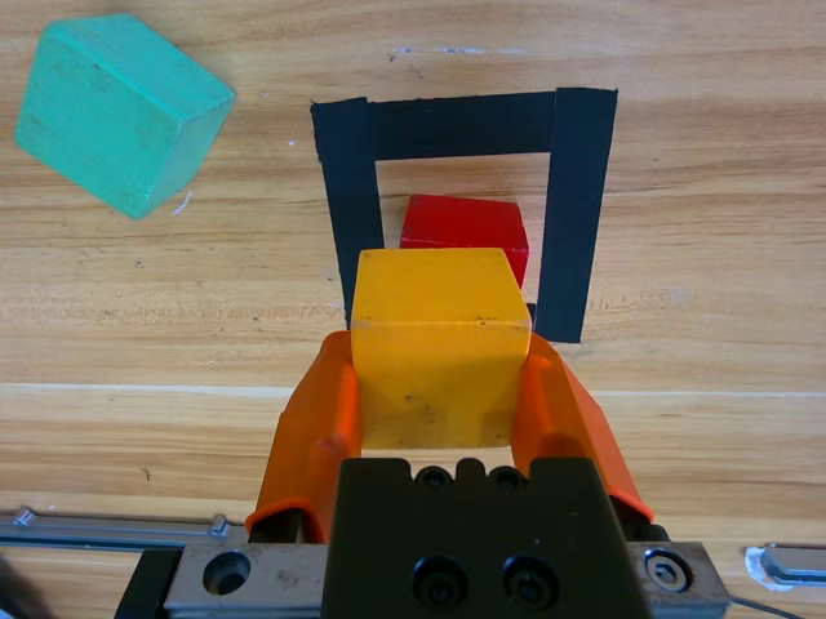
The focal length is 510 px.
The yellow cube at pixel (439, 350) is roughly 4.2 cm across.
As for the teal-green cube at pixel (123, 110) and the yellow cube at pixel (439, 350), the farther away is the teal-green cube.
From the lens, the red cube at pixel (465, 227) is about 16.8 cm away.
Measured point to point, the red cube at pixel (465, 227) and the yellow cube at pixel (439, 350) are 6.3 cm apart.
